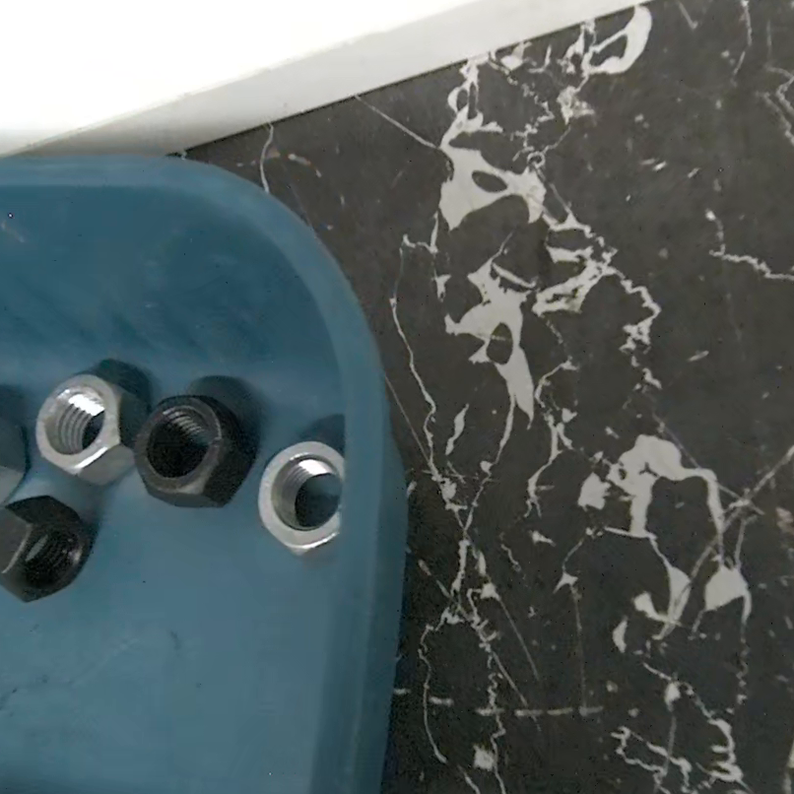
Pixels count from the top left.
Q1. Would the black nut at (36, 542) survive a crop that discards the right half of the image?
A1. yes

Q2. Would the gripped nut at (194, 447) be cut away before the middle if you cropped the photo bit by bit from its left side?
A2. yes

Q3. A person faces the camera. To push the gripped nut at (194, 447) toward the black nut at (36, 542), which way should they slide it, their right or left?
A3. right

